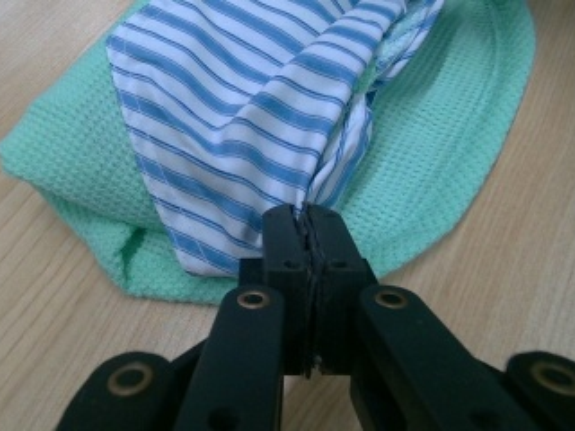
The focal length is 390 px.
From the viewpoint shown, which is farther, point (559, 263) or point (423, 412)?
point (559, 263)

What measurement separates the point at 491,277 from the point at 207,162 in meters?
0.089

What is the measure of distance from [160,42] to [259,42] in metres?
0.035

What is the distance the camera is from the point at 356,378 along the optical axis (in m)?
0.077

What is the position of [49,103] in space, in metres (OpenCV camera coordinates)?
(-0.074, -0.035, 0.116)

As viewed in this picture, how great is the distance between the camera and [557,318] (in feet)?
0.375

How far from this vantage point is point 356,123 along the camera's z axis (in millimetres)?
117

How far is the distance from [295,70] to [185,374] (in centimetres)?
8.3

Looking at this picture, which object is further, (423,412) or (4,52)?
(4,52)

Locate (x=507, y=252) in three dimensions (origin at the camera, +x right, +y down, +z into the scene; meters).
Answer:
(0.066, 0.011, 0.123)

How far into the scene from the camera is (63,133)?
11.3cm

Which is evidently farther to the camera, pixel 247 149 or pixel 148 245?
pixel 148 245

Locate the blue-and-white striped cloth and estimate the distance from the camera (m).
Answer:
[254,99], 0.105 m

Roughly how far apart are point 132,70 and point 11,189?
71mm

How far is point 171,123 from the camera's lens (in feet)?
0.328

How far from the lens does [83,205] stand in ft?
0.393

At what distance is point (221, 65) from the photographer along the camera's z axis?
120 millimetres

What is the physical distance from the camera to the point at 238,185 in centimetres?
10.1
